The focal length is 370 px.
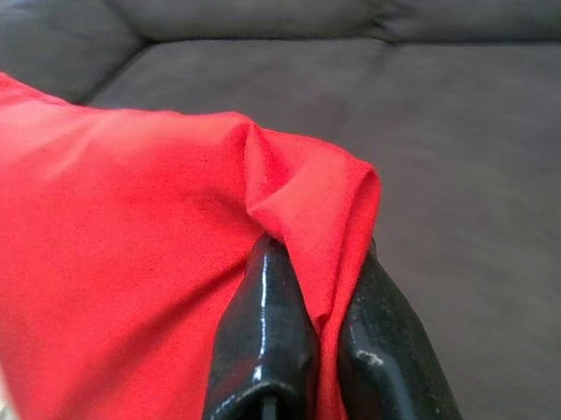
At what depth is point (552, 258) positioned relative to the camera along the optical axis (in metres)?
0.24

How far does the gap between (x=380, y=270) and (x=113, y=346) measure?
73mm

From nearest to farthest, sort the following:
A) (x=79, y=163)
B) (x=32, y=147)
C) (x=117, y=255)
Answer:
(x=117, y=255) → (x=79, y=163) → (x=32, y=147)

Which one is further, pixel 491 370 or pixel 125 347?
pixel 491 370

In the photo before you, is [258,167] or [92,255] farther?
[92,255]

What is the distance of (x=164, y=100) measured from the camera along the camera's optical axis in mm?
525

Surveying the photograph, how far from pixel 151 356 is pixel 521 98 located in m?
0.38

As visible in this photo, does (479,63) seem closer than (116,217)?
No

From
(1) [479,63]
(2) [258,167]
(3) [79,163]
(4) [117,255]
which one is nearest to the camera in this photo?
(2) [258,167]

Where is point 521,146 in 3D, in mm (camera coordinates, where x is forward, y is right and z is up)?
(304, 202, 53)

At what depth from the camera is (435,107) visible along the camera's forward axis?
36.5 centimetres

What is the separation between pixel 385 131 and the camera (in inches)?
14.42

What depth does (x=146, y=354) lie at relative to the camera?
95 mm

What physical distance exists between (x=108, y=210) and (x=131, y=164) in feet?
0.06

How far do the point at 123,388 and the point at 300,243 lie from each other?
0.07m

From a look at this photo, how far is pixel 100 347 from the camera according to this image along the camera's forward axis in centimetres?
9.8

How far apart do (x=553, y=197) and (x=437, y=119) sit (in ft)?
0.41

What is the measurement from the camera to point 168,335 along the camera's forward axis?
3.75 inches

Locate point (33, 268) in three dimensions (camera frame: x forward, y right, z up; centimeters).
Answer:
(12.3, -8.3, -1.9)

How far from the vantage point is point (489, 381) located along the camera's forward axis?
0.715ft

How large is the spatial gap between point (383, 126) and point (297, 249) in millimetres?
339

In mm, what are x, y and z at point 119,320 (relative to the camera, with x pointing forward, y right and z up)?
(99, -43, -30)

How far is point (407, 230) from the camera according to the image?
28.5 cm
